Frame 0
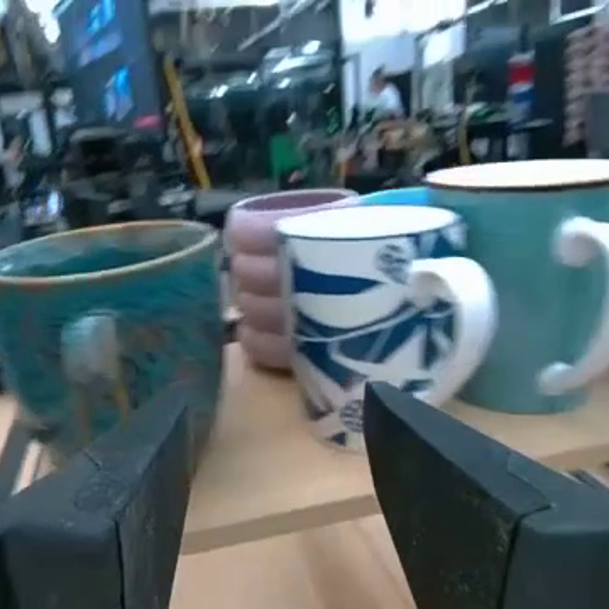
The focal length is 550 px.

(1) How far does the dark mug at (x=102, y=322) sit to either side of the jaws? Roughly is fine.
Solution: 2 inches left
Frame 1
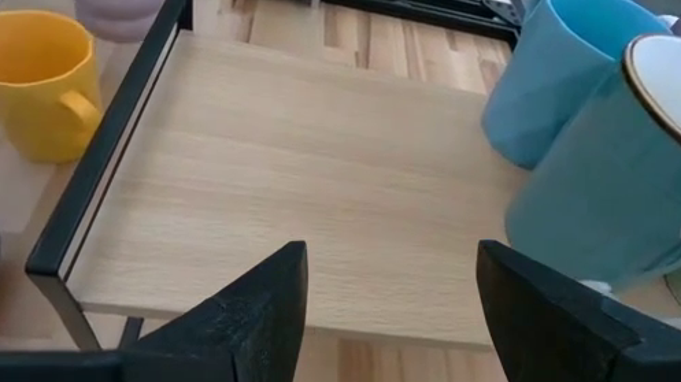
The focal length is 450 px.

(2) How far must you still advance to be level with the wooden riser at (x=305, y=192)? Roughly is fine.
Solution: ~5 inches
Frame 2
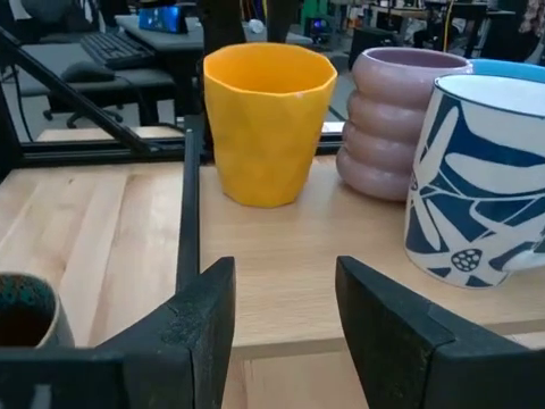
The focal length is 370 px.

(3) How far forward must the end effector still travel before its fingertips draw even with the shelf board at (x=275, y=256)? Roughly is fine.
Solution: ~5 inches
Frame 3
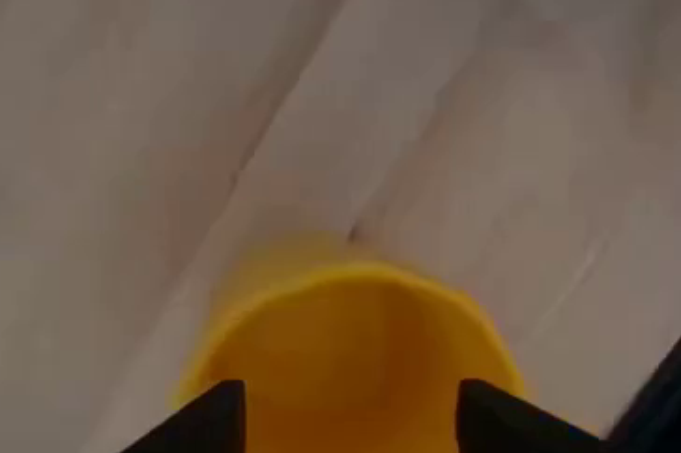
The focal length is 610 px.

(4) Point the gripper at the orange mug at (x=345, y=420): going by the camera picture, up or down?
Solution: down
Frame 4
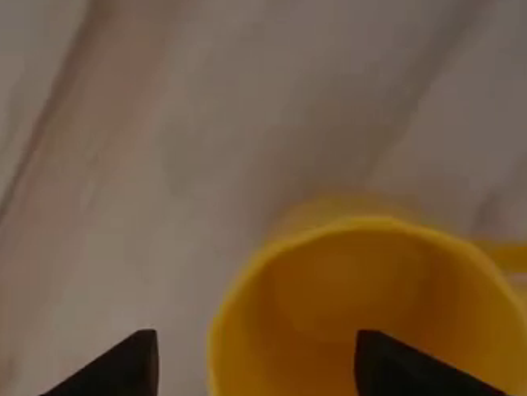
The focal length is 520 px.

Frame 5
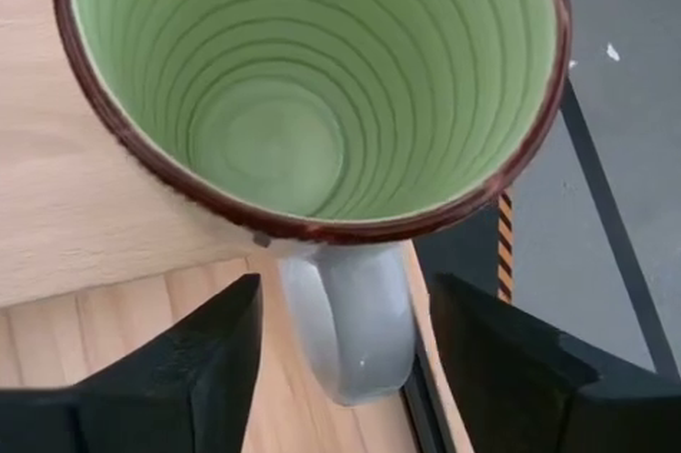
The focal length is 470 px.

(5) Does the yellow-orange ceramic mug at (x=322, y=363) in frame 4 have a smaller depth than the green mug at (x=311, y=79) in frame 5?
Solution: no
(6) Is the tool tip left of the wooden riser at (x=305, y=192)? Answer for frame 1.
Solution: no
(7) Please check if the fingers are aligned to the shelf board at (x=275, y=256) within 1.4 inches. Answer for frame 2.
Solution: no
